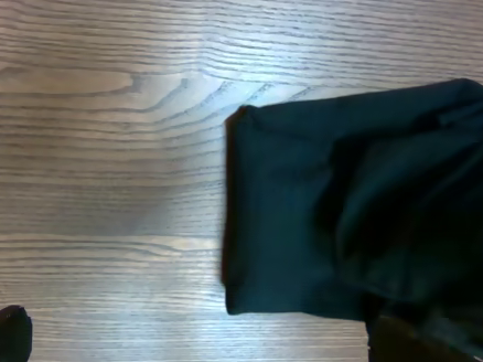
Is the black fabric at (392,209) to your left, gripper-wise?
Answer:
no
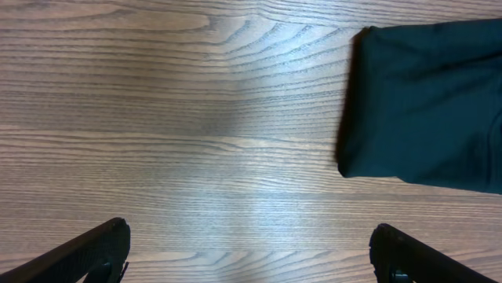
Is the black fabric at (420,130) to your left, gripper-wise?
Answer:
no
